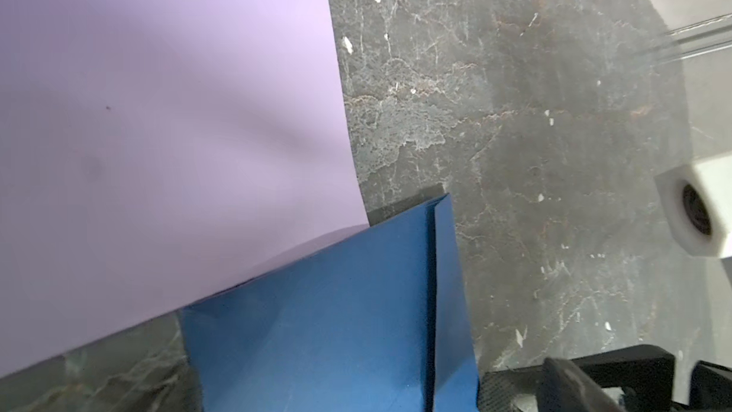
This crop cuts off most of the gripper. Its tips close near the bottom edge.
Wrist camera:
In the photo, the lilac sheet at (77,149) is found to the left of the gripper.
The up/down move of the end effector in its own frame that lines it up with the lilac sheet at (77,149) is 52 mm up.
